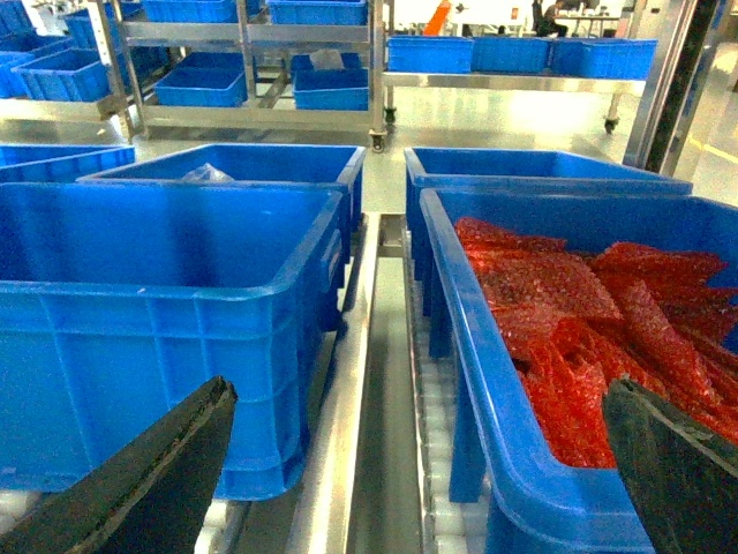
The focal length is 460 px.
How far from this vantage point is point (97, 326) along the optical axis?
0.269m

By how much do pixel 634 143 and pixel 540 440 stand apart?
2.744ft

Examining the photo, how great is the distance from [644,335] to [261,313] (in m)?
0.330

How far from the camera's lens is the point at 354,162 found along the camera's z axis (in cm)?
76.8

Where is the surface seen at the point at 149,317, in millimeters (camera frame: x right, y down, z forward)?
(-131, 18, 266)

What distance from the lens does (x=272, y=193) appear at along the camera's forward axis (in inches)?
21.78

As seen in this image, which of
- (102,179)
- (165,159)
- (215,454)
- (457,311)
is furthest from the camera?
(165,159)

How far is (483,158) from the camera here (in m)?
0.984

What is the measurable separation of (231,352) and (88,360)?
8.9 centimetres

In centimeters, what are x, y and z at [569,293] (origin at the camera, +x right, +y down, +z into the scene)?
(18.6, 0.6, 44.7)

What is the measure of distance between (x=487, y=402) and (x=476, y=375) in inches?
0.71

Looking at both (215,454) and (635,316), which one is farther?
(635,316)

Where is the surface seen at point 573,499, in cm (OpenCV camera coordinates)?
(5.9, 6.4, 13.9)

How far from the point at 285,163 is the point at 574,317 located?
2.497 feet

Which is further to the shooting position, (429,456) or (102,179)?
(102,179)

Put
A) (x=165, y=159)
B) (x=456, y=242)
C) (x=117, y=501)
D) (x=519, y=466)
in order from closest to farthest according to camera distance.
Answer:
(x=117, y=501) < (x=519, y=466) < (x=456, y=242) < (x=165, y=159)

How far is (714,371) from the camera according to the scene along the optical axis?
0.371 meters

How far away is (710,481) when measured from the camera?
0.236 ft

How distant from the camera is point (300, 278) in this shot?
0.990 feet

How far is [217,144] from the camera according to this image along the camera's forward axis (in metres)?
0.982

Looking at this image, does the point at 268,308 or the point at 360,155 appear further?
the point at 360,155

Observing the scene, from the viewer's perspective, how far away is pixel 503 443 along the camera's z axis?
16.1 centimetres

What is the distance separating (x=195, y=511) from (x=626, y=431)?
0.086 meters
